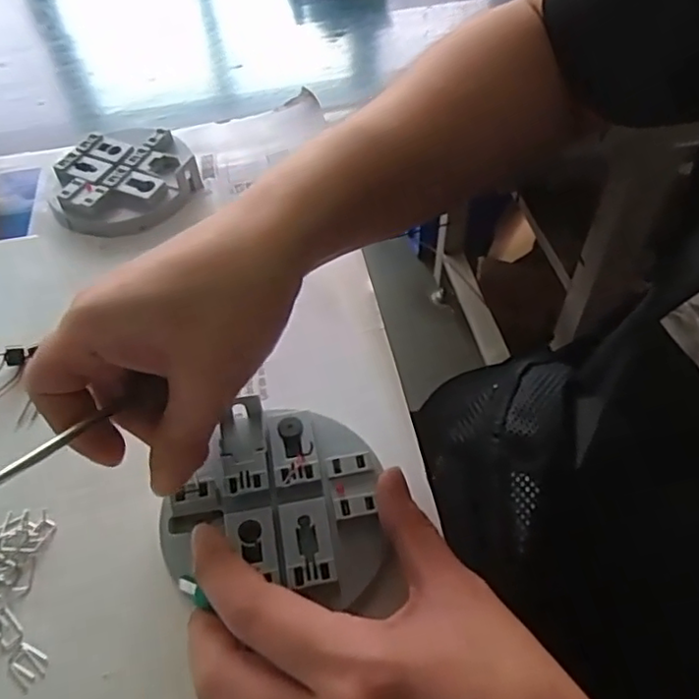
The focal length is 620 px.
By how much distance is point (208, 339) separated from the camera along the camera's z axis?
238 mm

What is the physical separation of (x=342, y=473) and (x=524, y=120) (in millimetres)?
202

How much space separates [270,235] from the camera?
0.24 metres

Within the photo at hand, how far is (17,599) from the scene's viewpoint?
27.7 cm

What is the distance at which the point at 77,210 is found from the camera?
40.3 centimetres

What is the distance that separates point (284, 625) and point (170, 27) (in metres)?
0.86

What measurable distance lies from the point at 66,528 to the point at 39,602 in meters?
0.03

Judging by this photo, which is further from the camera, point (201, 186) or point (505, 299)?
point (505, 299)

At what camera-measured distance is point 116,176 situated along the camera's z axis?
0.42 m

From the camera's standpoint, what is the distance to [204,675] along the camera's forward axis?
0.685ft

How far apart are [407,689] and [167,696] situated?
0.12 metres

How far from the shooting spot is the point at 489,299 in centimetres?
113.9

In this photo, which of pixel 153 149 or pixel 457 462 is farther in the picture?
pixel 153 149

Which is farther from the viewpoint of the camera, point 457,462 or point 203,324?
point 457,462

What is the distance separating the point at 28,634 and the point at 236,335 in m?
0.16

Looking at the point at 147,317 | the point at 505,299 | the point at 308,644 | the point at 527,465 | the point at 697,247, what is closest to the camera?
the point at 308,644

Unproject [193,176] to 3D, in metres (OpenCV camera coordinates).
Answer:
(-0.110, -0.122, 0.428)

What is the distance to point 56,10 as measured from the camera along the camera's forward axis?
763 mm

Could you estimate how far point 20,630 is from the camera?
0.885ft

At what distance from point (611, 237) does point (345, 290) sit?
0.37m

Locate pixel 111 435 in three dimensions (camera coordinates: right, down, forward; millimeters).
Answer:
(-100, 36, 260)

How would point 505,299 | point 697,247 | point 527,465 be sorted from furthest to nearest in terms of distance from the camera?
point 505,299, point 527,465, point 697,247

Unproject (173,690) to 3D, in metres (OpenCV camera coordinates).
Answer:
(-0.071, 0.137, 0.256)
